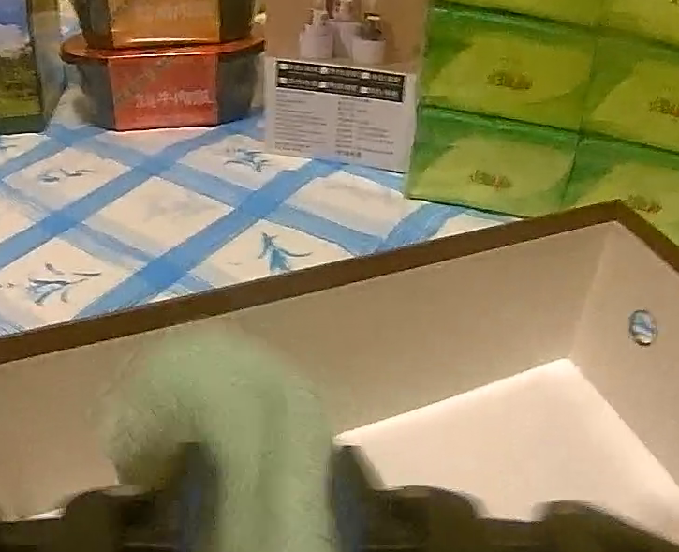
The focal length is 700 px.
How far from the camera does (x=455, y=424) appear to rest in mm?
381

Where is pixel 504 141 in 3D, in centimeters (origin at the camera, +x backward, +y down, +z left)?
(-53.6, -10.5, -13.1)

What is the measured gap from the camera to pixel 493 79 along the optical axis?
0.513 meters

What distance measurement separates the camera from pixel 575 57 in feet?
1.615

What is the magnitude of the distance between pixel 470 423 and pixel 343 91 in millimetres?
315

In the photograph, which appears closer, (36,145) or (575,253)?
(575,253)

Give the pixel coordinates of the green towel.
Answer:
(240, 446)

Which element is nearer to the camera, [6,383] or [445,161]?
[6,383]

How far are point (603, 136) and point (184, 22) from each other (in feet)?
1.237

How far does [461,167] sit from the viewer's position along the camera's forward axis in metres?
0.554

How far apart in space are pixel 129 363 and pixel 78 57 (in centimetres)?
43.9

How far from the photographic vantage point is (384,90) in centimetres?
56.9

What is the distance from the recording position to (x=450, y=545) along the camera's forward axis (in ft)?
0.281

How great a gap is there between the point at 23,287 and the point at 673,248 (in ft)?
1.346

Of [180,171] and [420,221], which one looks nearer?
[420,221]

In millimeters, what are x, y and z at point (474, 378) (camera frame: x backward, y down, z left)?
(-392, 58, -77)

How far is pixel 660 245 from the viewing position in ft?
1.127

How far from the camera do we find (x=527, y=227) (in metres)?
0.345
